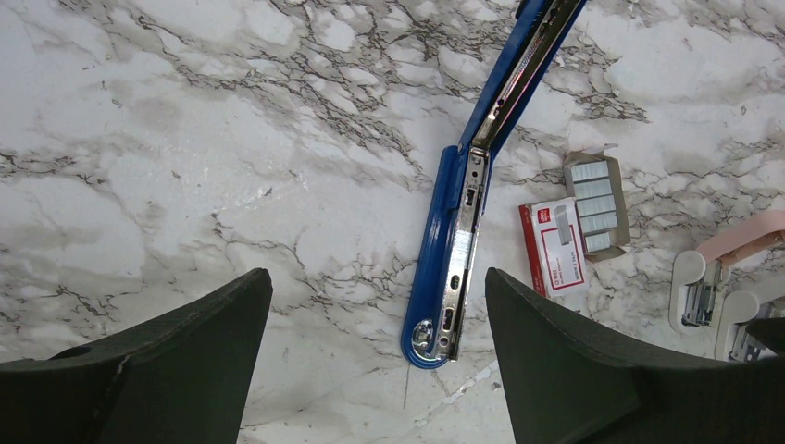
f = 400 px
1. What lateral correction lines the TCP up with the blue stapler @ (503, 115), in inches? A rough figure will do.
Best guess: 3 inches to the right.
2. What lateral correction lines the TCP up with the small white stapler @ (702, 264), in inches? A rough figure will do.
Best guess: 9 inches to the right.
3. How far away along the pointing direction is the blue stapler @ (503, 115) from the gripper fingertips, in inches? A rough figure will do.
Looks like 5 inches.
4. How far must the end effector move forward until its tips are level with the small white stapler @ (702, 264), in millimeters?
88 millimeters forward.
